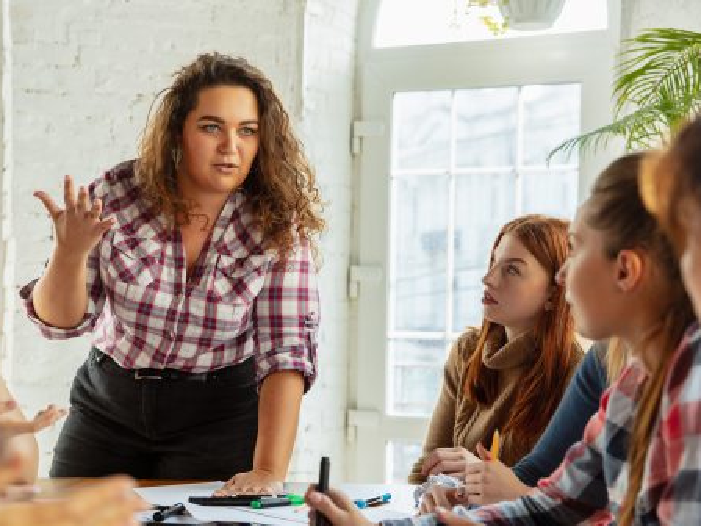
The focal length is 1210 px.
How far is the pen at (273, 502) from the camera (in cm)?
212.3
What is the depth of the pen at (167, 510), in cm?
199.4
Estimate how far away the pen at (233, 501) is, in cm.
212.3
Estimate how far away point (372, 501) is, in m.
2.188
